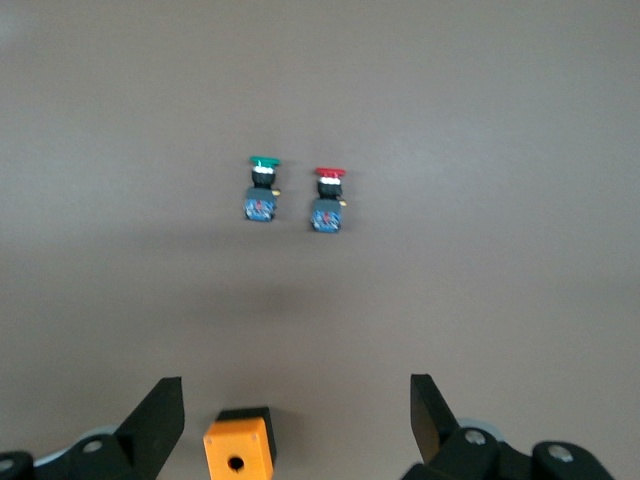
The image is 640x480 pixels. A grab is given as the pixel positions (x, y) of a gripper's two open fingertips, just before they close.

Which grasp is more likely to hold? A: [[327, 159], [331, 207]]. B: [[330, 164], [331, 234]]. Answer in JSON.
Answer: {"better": "B", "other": "finger_hits_object"}

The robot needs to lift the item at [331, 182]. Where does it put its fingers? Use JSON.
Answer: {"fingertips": [[307, 198], [352, 202]]}

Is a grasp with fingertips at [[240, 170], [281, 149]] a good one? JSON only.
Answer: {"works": false, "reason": "slips"}

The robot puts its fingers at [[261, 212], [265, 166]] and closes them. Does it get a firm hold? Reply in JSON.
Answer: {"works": false, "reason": "too_narrow"}

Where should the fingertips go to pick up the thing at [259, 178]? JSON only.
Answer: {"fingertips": [[243, 186], [288, 192]]}

